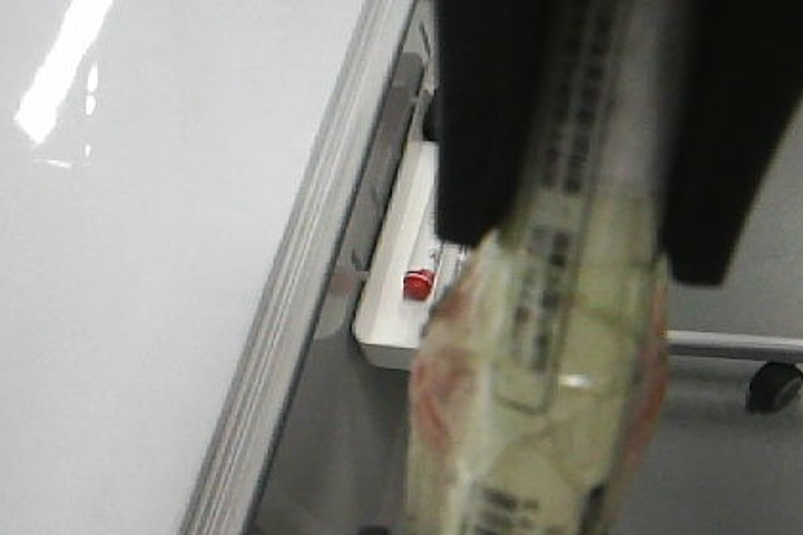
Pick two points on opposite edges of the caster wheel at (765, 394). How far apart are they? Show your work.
True span ≈ 7.8 cm
Edges: (749, 411), (794, 366)
Span in pixels = √((794 − 749)² + (411 − 366)²) = 64 px
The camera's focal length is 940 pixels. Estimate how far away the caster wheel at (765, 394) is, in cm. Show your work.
Distance = focal length × true span ÷ span in pixels = 940 × 7.8 ÷ 64 = 114.6 cm
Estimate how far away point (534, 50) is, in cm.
7.8
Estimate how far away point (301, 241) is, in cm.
32.0
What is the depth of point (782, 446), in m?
1.142
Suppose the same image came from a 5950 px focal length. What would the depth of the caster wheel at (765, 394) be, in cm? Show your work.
Distance = focal length × true span ÷ span in pixels = 5950 × 7.8 ÷ 64 = 725.2 cm
